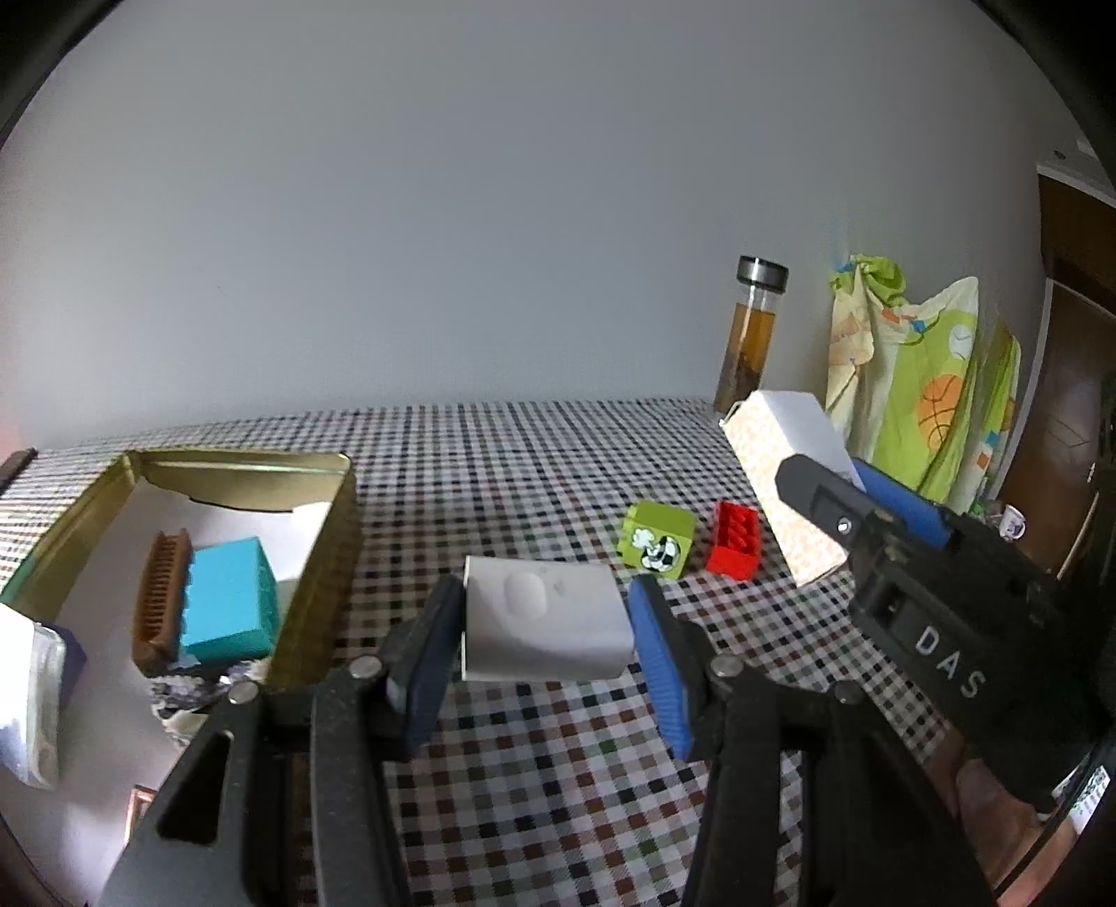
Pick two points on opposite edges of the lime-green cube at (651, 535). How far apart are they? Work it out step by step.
Real size: about 4.3 cm
Edge pixels: (622, 526), (690, 548)
Apparent size = sqrt((690 - 622)^2 + (548 - 526)^2) = 71 px
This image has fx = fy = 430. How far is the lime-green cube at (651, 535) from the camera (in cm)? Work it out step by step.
Distance from the camera = focal length * real size / apparent size = 430 * 4.3 / 71 = 26.0 cm
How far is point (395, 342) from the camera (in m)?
0.417
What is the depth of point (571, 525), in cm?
28.9
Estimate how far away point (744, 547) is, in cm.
25.4
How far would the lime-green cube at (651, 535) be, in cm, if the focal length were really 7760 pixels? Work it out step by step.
Distance from the camera = focal length * real size / apparent size = 7760 * 4.3 / 71 = 470.0 cm
